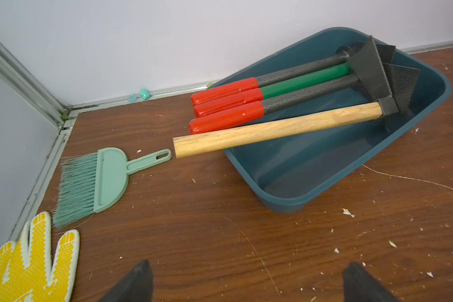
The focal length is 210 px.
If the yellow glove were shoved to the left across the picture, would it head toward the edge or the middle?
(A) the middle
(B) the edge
(B)
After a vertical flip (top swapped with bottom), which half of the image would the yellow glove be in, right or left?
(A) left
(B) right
(A)
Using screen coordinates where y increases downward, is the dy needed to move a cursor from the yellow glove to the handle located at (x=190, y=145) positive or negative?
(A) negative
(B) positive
(A)
